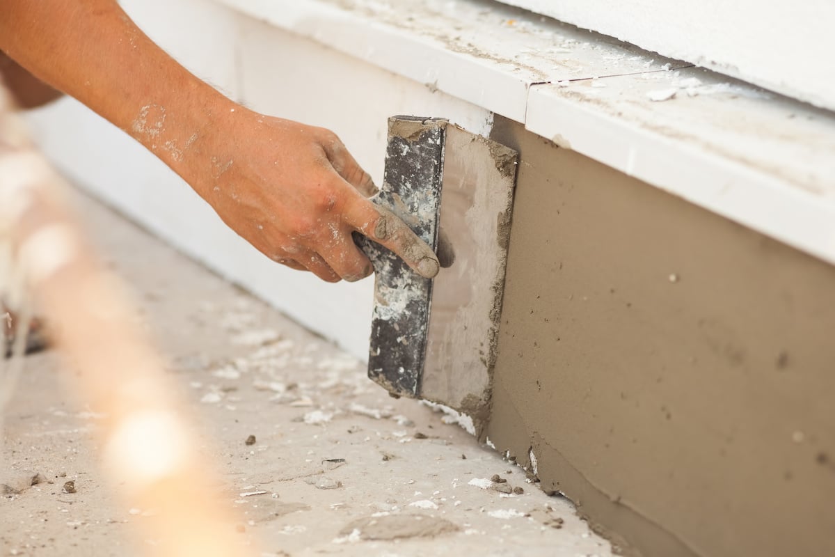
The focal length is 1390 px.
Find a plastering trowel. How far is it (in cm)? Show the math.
Location: (470, 256)
Endpoints: (435, 402), (450, 124)
Size in pixels = √((450 − 435)² + (402 − 124)²) = 278 px
Physical size ≈ 19.5 cm
Depth = focal length × physical size ÷ size in pixels = 1390 × 19.5 ÷ 278 = 97.5 cm
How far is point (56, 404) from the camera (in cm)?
110.4
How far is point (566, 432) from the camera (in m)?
0.942
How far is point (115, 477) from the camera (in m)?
0.972
